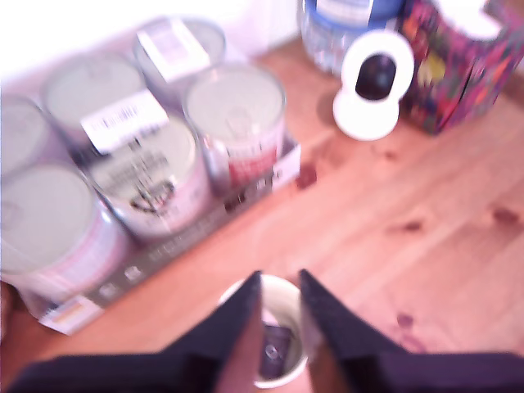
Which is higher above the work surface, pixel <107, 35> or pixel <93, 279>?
pixel <107, 35>
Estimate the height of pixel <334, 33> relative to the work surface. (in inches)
2.8 inches
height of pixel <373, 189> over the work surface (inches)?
0.0 inches
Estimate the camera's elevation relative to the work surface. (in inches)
15.0 inches
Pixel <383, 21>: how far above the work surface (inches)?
3.7 inches
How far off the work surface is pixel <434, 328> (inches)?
0.0 inches
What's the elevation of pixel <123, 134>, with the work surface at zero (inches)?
4.8 inches
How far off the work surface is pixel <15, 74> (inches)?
4.4 inches
